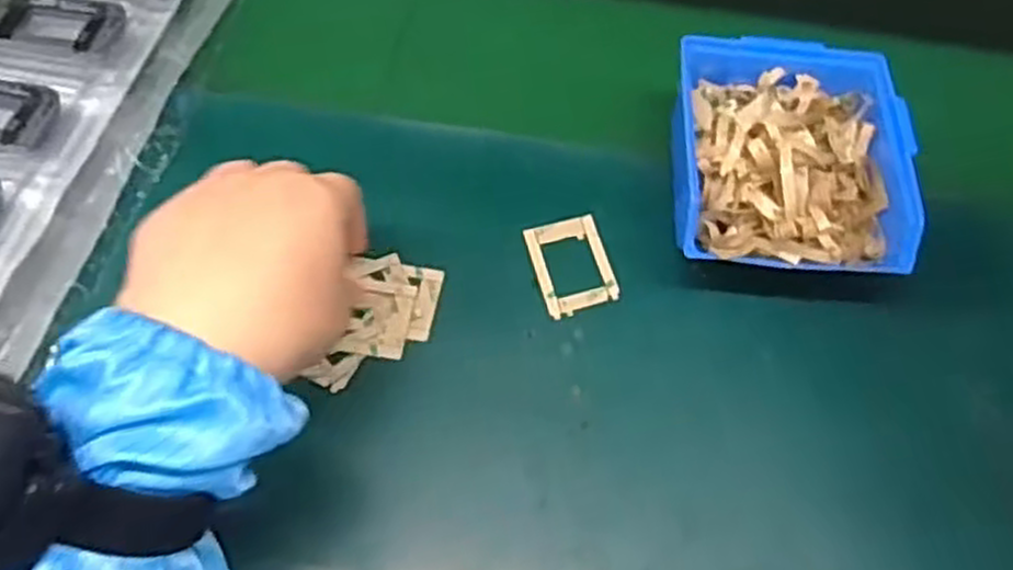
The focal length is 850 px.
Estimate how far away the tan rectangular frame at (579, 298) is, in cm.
46.5
